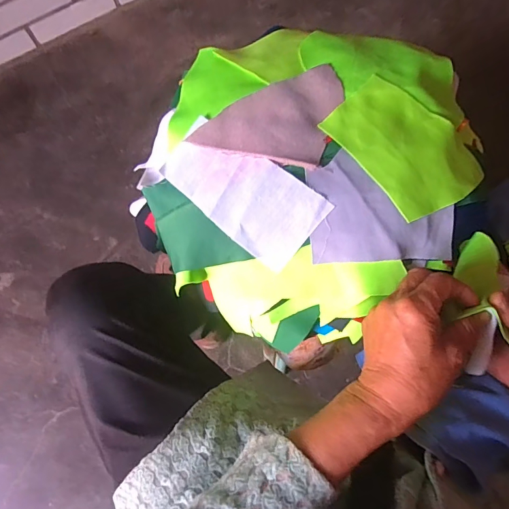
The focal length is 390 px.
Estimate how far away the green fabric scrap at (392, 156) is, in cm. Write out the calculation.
Endpoints: (356, 90), (459, 200)
Real size ≈ 14.9 cm
Apparent size = √((459 − 356)² + (200 − 90)²) = 151 px
Distance = focal length × real size ÷ apparent size = 390 × 14.9 ÷ 151 = 38.5 cm
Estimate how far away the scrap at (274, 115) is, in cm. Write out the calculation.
Endpoints: (187, 138), (325, 138)
Real size ≈ 13.9 cm
Apparent size = 325 − 187 = 138 px
Distance = focal length × real size ÷ apparent size = 390 × 13.9 ÷ 138 = 39.3 cm
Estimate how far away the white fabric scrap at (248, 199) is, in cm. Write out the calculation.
Endpoints: (180, 143), (301, 246)
Real size ≈ 15.3 cm
Apparent size = √((301 − 180)² + (246 − 143)²) = 159 px
Distance = focal length × real size ÷ apparent size = 390 × 15.3 ÷ 159 = 37.5 cm
